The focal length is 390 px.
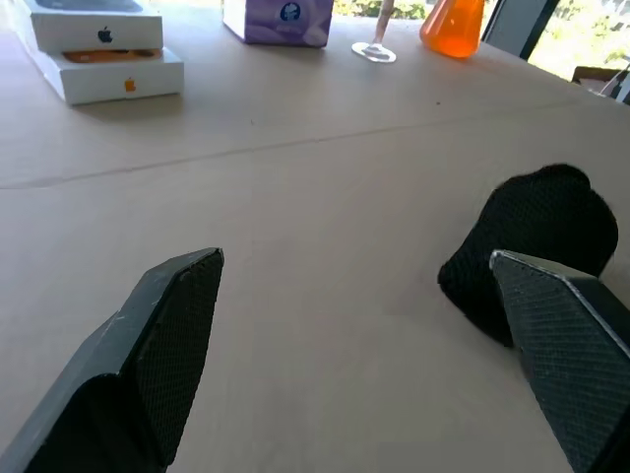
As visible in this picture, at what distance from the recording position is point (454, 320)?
0.647 ft

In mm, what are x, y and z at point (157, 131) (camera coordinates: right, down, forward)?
(-117, -78, 283)

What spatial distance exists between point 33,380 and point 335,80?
40.5cm

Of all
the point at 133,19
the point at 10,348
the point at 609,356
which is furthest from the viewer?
the point at 133,19

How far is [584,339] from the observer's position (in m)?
0.067

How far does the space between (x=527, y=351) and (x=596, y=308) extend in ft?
0.077

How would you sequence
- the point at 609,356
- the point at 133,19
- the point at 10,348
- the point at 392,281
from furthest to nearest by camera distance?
the point at 133,19, the point at 392,281, the point at 10,348, the point at 609,356

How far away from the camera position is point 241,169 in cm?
26.6

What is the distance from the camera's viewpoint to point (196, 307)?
83 mm

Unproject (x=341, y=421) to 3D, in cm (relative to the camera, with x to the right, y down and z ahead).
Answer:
(1.0, 7.0, 14.7)

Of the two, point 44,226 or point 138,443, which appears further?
point 44,226

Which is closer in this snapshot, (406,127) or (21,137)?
(21,137)

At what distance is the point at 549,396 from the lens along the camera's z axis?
77mm

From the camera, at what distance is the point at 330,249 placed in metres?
0.220

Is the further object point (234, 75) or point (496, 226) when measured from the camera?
point (234, 75)

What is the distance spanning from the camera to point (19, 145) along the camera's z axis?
0.239 meters

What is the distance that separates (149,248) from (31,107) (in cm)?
17.3

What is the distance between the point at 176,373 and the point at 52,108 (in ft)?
0.951

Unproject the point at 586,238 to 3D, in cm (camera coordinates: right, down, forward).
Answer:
(14.2, 0.1, 20.2)

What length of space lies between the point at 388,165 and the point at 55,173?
22.9 cm

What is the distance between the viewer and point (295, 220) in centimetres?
23.5

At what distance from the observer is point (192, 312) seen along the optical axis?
0.266ft
